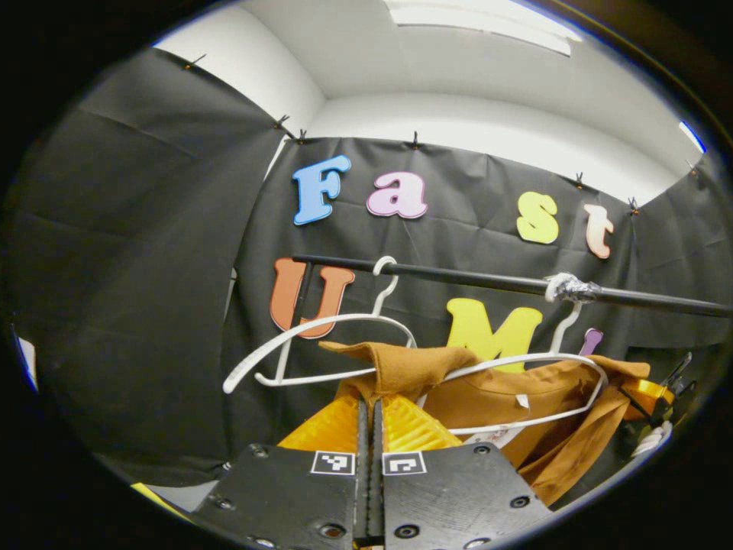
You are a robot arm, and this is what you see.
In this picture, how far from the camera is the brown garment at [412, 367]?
14.4 centimeters.

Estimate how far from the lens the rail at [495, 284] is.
22.3 centimeters.

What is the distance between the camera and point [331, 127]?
145.3 centimeters.

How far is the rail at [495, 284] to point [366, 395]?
17.8 centimeters.

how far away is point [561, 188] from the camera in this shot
68.8 centimeters.

